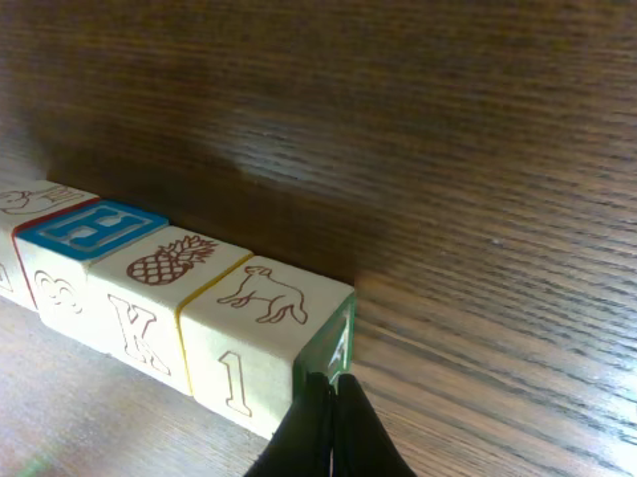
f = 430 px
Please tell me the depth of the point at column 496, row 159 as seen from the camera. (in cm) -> Roughly 8.2 cm from the viewpoint.
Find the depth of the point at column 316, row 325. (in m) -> Estimated at 0.094 m.
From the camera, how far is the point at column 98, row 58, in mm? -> Roughly 120 mm.
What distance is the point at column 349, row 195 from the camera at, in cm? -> The point at column 349, row 195 sits about 10.0 cm away.
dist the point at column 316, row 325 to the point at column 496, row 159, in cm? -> It's about 5.0 cm.
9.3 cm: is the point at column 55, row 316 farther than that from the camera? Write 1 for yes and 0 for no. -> 1
